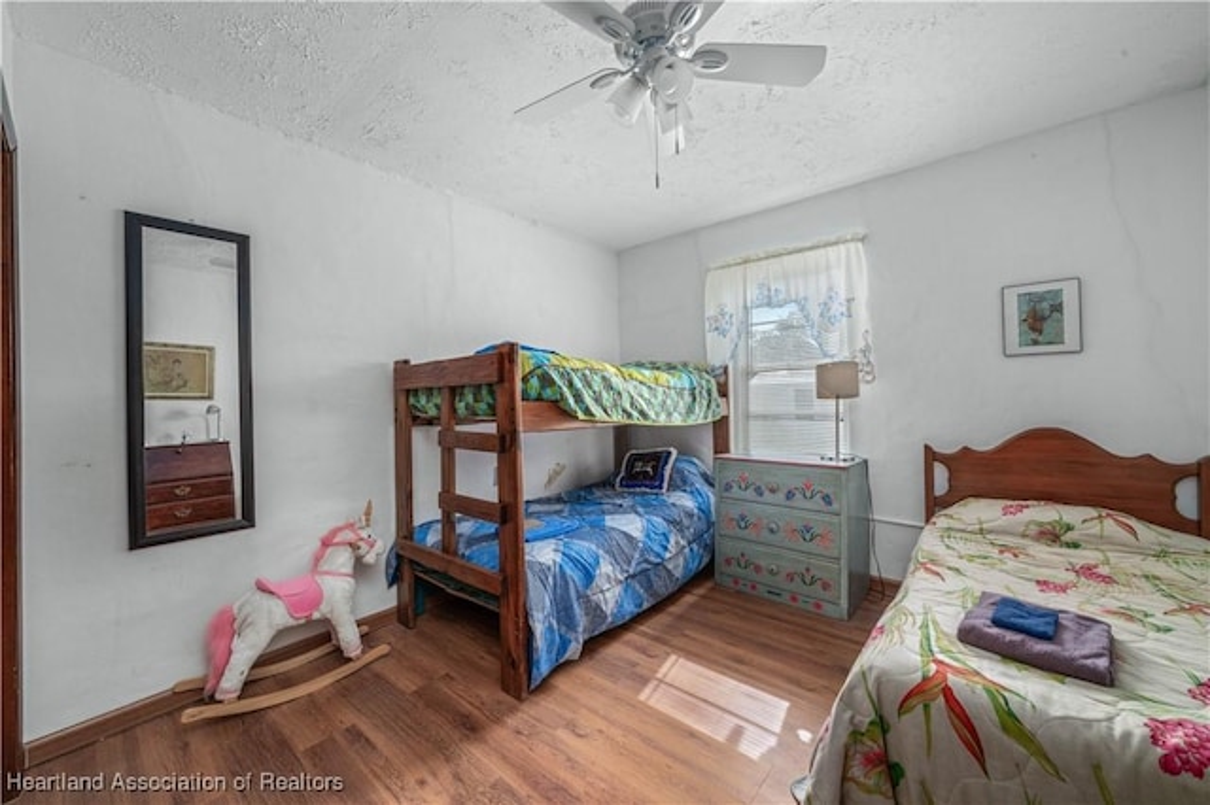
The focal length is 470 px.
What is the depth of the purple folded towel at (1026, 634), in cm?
115.9
